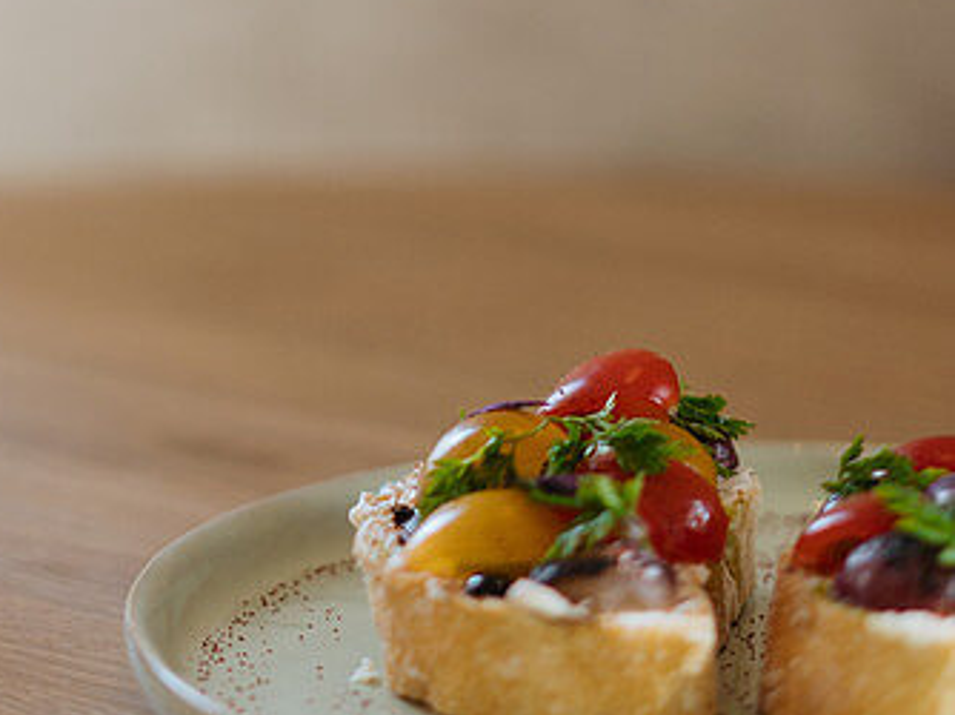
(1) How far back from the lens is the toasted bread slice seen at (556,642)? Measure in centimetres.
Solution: 60.9 cm
